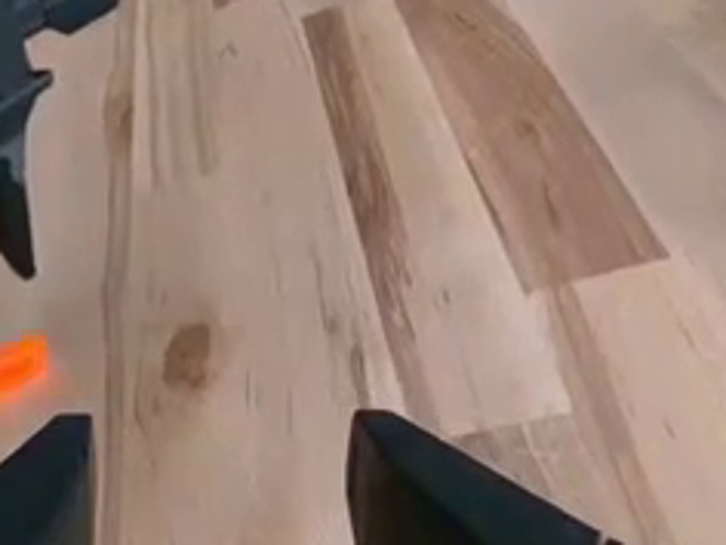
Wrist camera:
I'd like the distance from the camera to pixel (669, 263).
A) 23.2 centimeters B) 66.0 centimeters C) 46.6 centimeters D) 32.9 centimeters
D
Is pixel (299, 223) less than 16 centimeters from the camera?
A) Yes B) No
B
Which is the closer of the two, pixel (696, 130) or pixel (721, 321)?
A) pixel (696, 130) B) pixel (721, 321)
B
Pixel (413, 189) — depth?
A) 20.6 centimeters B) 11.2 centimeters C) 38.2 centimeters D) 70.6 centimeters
C
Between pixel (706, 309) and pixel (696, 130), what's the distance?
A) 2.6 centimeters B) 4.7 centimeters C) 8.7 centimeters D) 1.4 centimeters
C
